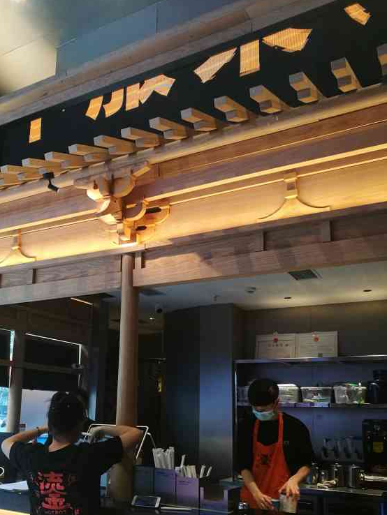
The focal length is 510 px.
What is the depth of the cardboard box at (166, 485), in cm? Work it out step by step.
Opposite edges: (166, 469), (166, 503)
Real span ≈ 18.5 cm
Span in pixels = 503 − 469 = 34 px
Depth = focal length × real span ÷ span in pixels = 510 × 18.5 ÷ 34 = 277.5 cm
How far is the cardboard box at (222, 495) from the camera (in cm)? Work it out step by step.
Opposite edges: (199, 496), (239, 496)
Real span ≈ 20.8 cm
Span in pixels = 239 − 199 = 40 px
Depth = focal length × real span ÷ span in pixels = 510 × 20.8 ÷ 40 = 265.2 cm
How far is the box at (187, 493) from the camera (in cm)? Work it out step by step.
Opposite edges: (187, 476), (187, 505)
Real span ≈ 16.0 cm
Span in pixels = 505 − 476 = 29 px
Depth = focal length × real span ÷ span in pixels = 510 × 16.0 ÷ 29 = 281.4 cm
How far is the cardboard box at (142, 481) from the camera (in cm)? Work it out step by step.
Opposite edges: (144, 465), (144, 494)
Real span ≈ 16.5 cm
Span in pixels = 494 − 465 = 29 px
Depth = focal length × real span ÷ span in pixels = 510 × 16.5 ÷ 29 = 290.2 cm
